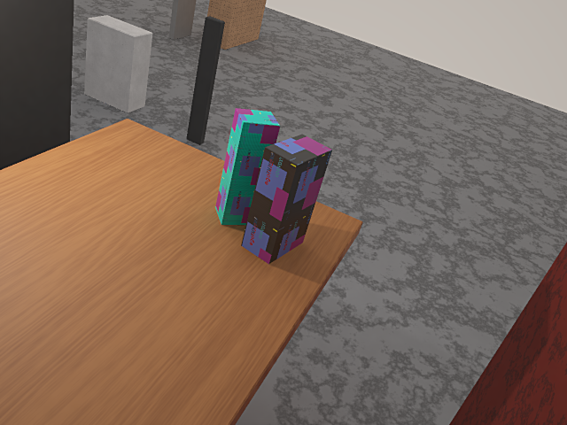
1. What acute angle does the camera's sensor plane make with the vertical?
approx. 31°
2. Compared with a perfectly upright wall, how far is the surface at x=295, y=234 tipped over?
approx. 0°
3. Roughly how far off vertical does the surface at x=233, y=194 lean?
approx. 0°
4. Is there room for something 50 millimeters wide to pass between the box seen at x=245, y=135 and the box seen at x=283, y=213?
no
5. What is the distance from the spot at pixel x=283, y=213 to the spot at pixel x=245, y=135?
approx. 132 millimeters
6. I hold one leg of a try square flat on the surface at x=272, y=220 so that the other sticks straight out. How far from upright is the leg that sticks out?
approx. 90°
